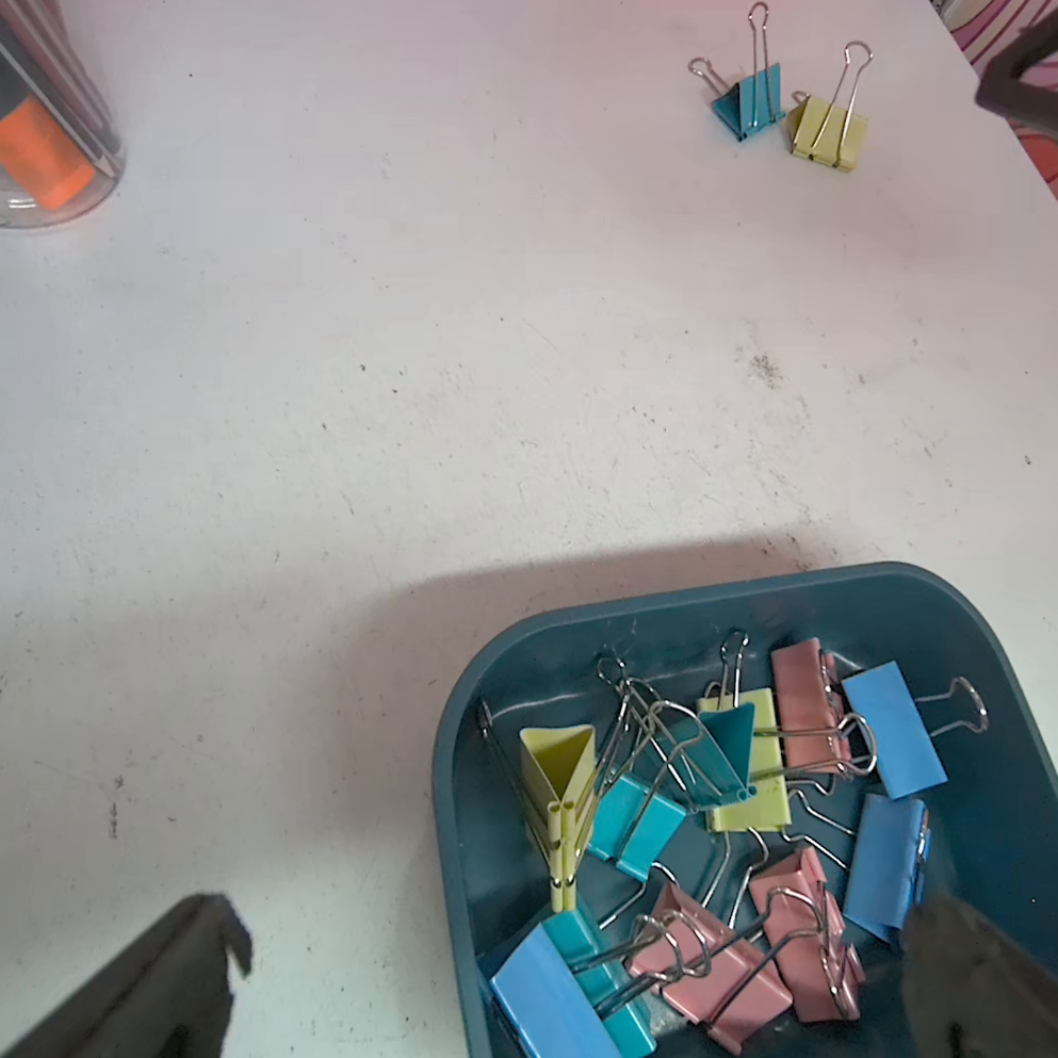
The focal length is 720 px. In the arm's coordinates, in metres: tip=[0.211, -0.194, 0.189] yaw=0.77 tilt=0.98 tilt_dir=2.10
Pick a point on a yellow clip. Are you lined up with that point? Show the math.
Yellow clip: at (556, 752)
Going straight down, the gripper lands at: (390, 928)
Error right in the image ≈ 0.044 m
Error up in the image ≈ 0.049 m
Image right, in the arm's axes = (cos(yaw), sin(yaw)) = (cos(0.77), sin(0.77)) = (0.718, 0.696)
Image up, in the arm's axes = (-sin(yaw), cos(yaw)) = (-0.696, 0.718)
Move = error right * image right + error up * image up = 0.044 * (0.718, 0.696) + 0.049 * (-0.696, 0.718) = (-0.003, 0.066) m
Goal = tip + move = (0.211, -0.194) + (-0.003, 0.066) = (0.208, -0.128) m
Distance to move = sqrt((-0.003)^2 + 0.066^2) = 0.066 m
Lined up (within 0.02 m)? 0.066 >= 0.02, so no
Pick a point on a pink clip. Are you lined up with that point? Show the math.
Pink clip: at (734, 996)
Going straight down, the gripper lands at: (390, 928)
Error right in the image ≈ 0.123 m
Error up in the image ≈ -0.021 m
Image right, in the arm's axes = (cos(yaw), sin(yaw)) = (cos(0.77), sin(0.77)) = (0.718, 0.696)
Image up, in the arm's axes = (-sin(yaw), cos(yaw)) = (-0.696, 0.718)
Move = error right * image right + error up * image up = 0.123 * (0.718, 0.696) + (-0.021) * (-0.696, 0.718) = (0.103, 0.071) m
Goal = tip + move = (0.211, -0.194) + (0.103, 0.071) = (0.314, -0.123) m
Distance to move = sqrt(0.103^2 + 0.071^2) = 0.125 m
Lined up (within 0.02 m)? 0.125 >= 0.02, so no
